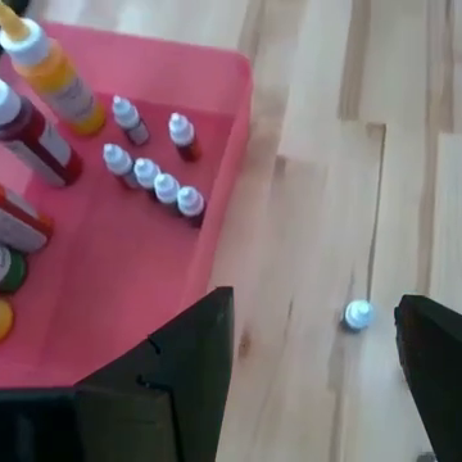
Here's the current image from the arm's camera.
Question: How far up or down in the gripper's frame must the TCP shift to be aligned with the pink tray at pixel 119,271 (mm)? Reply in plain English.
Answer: The TCP, moving up or down in the end effector's frame to center on the pink tray at pixel 119,271, needs to go 78 millimetres down.

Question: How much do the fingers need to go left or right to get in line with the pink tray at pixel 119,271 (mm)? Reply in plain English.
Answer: Taken left-right from the claw, the pink tray at pixel 119,271 is located 134 millimetres left.

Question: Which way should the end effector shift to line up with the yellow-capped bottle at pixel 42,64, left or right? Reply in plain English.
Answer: The side of the gripper that the yellow-capped bottle at pixel 42,64 is on is the left.

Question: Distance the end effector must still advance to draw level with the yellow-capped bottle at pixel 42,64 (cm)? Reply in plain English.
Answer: Counting only the direction the gripper points, the yellow-capped bottle at pixel 42,64 is ahead of the jaw tips by 20.8 centimetres.

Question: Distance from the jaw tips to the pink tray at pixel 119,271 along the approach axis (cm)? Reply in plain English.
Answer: The forward offset of the pink tray at pixel 119,271 from the gripper's fingertips along the gripper's pointing direction is 19.0 centimetres.

